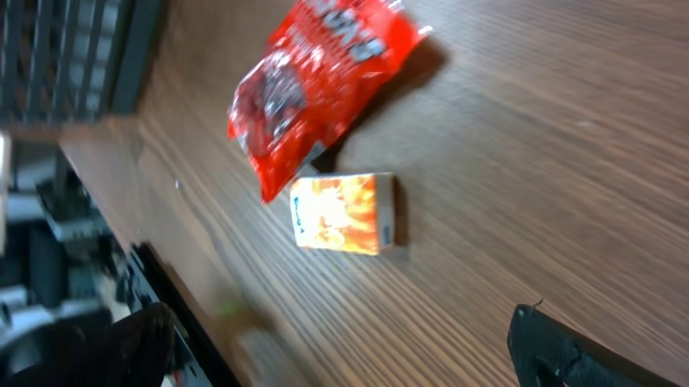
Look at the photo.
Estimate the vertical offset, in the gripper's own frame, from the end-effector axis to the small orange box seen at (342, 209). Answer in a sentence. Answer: The up/down offset of the small orange box seen at (342, 209) from the tool axis, in the gripper's own frame, is 35 mm down.
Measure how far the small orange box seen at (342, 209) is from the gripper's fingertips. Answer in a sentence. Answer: The gap between the jaw tips and the small orange box seen at (342, 209) is about 139 mm.
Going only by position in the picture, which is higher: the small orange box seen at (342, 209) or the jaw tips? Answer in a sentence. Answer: In the picture, the small orange box seen at (342, 209) appears higher than the jaw tips.
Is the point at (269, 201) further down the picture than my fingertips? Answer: No.
